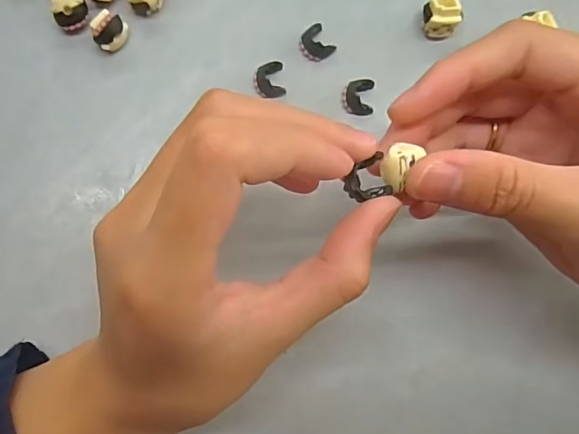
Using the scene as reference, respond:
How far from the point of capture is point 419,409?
21.8 cm

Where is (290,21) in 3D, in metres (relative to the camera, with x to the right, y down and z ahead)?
(-0.001, -0.091, 0.232)

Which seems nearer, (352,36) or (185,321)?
(185,321)

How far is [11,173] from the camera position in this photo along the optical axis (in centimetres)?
21.0

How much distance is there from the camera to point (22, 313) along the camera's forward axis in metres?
0.21

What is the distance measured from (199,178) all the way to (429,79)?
88 millimetres

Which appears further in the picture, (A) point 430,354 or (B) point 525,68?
(A) point 430,354

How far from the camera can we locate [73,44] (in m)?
0.22

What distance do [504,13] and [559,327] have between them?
143mm

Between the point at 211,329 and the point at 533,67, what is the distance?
0.416 feet

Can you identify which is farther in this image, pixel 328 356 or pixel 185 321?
pixel 328 356

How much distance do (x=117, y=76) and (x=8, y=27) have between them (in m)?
0.06

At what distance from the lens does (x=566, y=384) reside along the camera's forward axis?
0.23 m

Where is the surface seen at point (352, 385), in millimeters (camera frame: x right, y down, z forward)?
(26, 72, 214)

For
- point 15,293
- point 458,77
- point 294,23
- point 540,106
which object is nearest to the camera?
point 458,77

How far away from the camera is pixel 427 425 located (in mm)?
217

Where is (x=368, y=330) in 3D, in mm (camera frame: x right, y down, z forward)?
(32, 49, 216)

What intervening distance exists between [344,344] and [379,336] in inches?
0.60

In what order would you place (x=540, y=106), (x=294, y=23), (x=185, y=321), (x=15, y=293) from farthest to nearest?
(x=294, y=23), (x=15, y=293), (x=540, y=106), (x=185, y=321)

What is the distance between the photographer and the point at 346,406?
0.21m

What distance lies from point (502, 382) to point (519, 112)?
11.3 centimetres

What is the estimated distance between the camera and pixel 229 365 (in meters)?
0.15

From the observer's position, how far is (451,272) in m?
0.22
